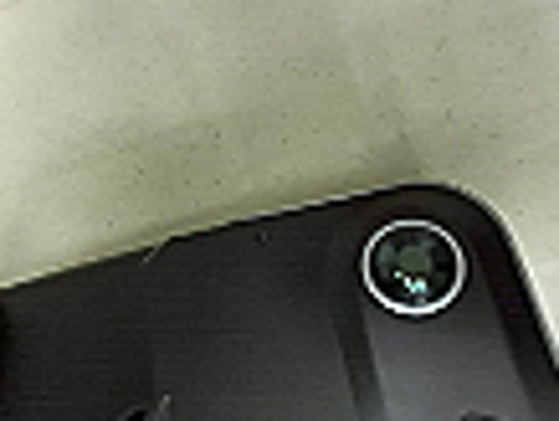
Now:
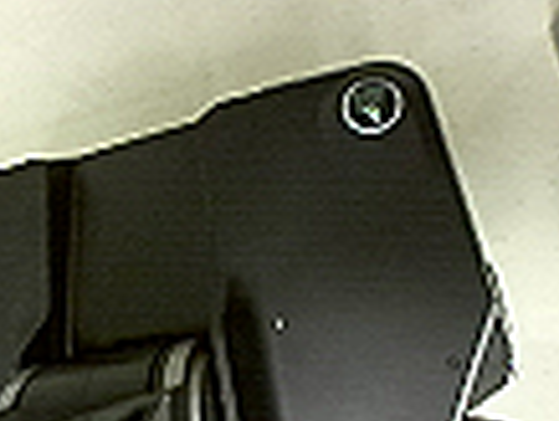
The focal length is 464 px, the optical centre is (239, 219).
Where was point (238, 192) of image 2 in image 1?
[199, 393]
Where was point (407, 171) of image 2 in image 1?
[479, 381]
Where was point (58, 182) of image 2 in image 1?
out of view
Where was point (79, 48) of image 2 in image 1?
[44, 113]
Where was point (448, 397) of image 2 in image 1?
out of view
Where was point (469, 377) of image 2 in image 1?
out of view
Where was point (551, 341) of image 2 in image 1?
out of view
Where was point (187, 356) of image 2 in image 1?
out of view
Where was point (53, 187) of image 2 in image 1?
out of view
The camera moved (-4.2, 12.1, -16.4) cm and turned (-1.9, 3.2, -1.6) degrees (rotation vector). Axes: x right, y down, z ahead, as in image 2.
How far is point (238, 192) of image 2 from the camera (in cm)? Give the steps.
Same point in image 1: (199, 393)
Lens distortion: small
With the camera's turn undone = (199, 393) rotated by (1.9, -3.2, 1.6) degrees = (169, 375)
Parallax in y = 375 - 192 = 183 px
Pixels from centre = 375 - 219 = 156 px
Depth = (focal length * move down - pixels from centre * move ahead) / parallax = (464 * 12.1 - 156 * (-16.4)) / 183 = (5614.4 - (-2558.4)) / 183 = 8172.8 / 183 = 44.7 cm
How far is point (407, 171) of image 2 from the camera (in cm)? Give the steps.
Same point in image 1: (479, 381)
Lens distortion: small
With the camera's turn undone = (479, 381) rotated by (1.9, -3.2, 1.6) degrees = (440, 366)
Parallax in y = 366 - 171 = 195 px
Pixels from centre = 366 - 219 = 147 px
Depth = (focal length * move down - pixels from centre * move ahead) / parallax = (464 * 12.1 - 147 * (-16.4)) / 195 = (5614.4 - (-2410.8)) / 195 = 8025.2 / 195 = 41.2 cm
